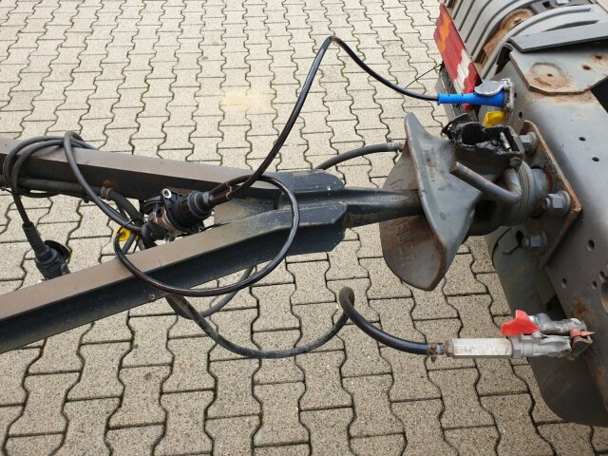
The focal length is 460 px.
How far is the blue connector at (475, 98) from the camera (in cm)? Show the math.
Endpoints: (437, 101), (505, 98)
True size ≈ 14.4 cm
Size in pixels = √((505 − 437)² + (101 − 98)²) = 68 px
Depth = focal length × true size ÷ size in pixels = 460 × 14.4 ÷ 68 = 97.4 cm
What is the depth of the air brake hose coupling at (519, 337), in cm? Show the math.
Endpoints: (445, 343), (591, 343)
True size ≈ 24.2 cm
Size in pixels = 591 − 445 = 146 px
Depth = focal length × true size ÷ size in pixels = 460 × 24.2 ÷ 146 = 76.2 cm
